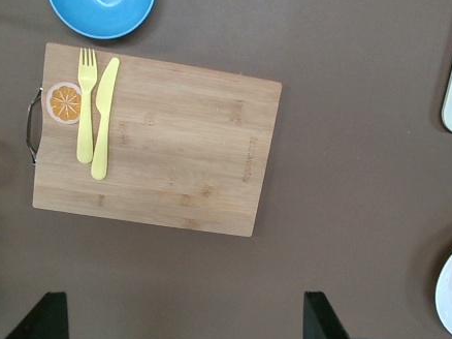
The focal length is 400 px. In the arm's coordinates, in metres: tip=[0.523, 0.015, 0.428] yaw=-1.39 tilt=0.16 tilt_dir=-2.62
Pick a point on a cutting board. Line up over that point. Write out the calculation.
Cutting board: at (191, 128)
Going straight down, the gripper lands at: (187, 121)
Gap right in the image ≈ 0.005 m
Gap up in the image ≈ -0.010 m
Image right, in the arm's axes = (cos(yaw), sin(yaw)) = (cos(-1.39), sin(-1.39)) = (0.180, -0.984)
Image up, in the arm's axes = (-sin(yaw), cos(yaw)) = (0.984, 0.180)
Move = gap right × image right + gap up × image up = 0.005 × (0.180, -0.984) + (-0.010) × (0.984, 0.180) = (-0.009, -0.007) m
New position = tip + move = (0.523, 0.015) + (-0.009, -0.007) = (0.514, 0.008) m
Distance to move = √((-0.009)² + (-0.007)²) = 0.011 m
Lined up to begin with (within 0.02 m)? 0.011 < 0.02, so yes
